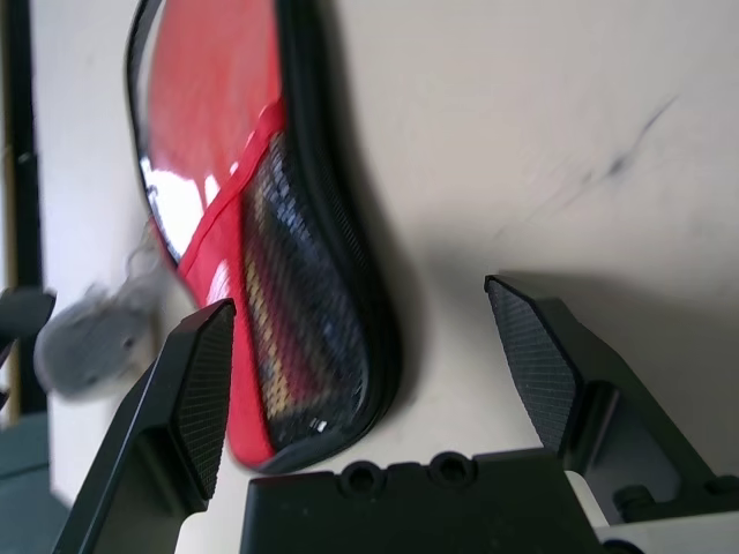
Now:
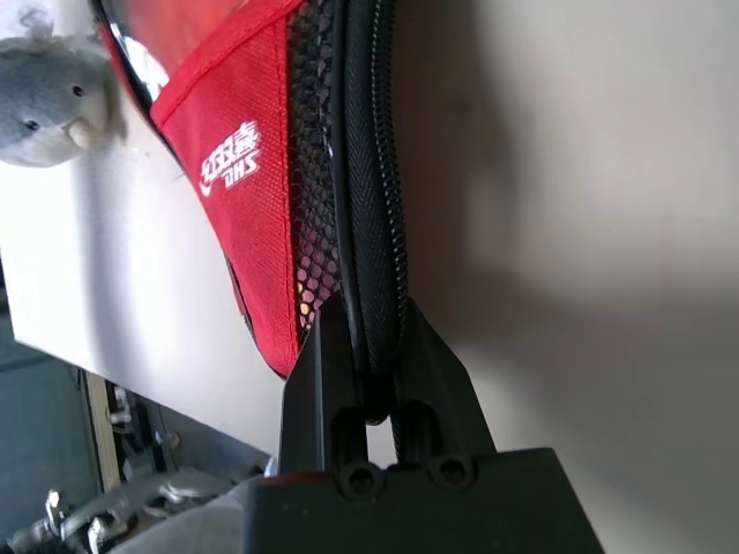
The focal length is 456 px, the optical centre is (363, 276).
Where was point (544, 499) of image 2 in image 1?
on the gripper
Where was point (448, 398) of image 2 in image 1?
on the gripper
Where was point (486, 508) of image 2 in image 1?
on the gripper
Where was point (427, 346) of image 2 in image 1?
on the gripper
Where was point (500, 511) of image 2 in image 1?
on the gripper
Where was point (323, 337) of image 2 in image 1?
on the gripper
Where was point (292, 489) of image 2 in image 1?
on the gripper
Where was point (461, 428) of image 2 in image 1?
on the gripper
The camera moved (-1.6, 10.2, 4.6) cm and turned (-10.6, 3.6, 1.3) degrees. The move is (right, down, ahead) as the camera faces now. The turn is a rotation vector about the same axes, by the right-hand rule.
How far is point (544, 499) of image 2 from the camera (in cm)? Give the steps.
Same point in image 1: it moves with the camera, so can't triangulate
Estimated depth ≈ 6.2 cm
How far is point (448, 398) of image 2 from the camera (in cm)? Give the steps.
Same point in image 1: it moves with the camera, so can't triangulate
Estimated depth ≈ 9.0 cm
